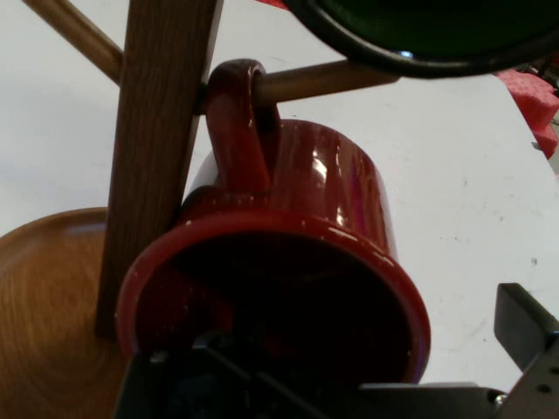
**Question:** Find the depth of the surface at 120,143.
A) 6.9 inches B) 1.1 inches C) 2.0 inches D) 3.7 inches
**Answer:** A) 6.9 inches

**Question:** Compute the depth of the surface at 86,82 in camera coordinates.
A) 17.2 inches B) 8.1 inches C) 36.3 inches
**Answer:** A) 17.2 inches

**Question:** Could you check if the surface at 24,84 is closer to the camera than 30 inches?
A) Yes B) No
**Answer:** A) Yes

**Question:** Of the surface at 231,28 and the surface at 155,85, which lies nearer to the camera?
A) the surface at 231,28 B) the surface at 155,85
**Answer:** B) the surface at 155,85

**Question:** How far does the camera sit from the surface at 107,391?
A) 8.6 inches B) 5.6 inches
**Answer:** A) 8.6 inches

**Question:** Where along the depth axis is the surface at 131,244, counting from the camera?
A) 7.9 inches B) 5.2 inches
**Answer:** A) 7.9 inches

